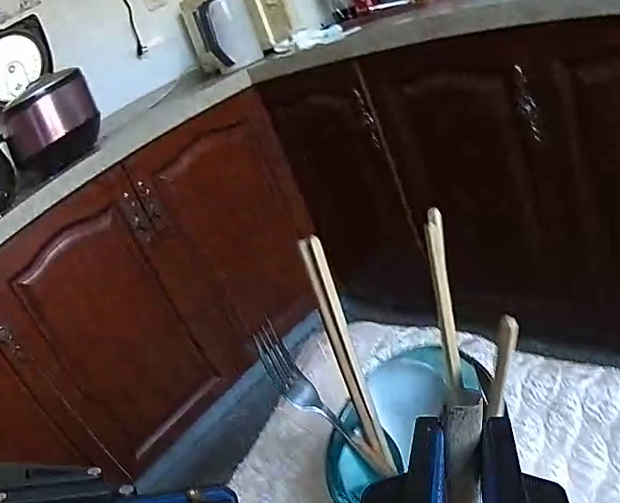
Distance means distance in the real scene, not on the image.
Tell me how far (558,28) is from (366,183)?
2.144 ft

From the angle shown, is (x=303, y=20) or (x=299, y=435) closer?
(x=299, y=435)

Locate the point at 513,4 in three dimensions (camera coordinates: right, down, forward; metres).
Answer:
(0.313, -0.419, 0.804)

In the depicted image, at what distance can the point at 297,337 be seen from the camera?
163.8 cm

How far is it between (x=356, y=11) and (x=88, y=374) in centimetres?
114.8

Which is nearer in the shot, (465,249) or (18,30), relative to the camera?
(465,249)

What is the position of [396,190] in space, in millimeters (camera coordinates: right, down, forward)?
(202, -145, 1281)

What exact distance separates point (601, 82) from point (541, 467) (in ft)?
2.219

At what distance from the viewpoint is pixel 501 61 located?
89.8cm

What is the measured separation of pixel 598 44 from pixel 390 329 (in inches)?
23.25

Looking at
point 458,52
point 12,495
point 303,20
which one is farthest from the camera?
point 303,20

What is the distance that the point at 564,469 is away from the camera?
35.4cm

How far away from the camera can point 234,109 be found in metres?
1.420

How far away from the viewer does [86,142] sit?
50.46 inches

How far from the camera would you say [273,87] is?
139.6cm

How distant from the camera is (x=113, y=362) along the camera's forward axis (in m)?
1.278

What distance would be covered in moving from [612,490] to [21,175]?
4.788 ft

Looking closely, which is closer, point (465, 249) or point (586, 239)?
point (586, 239)

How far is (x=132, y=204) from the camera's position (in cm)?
127.6

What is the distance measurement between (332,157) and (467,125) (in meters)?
0.426

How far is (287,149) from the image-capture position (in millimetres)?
1500

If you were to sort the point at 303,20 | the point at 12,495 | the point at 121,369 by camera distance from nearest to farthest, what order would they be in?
the point at 12,495, the point at 121,369, the point at 303,20

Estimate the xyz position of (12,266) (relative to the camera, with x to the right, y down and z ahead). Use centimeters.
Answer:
(-67.3, 1.8, 110.3)
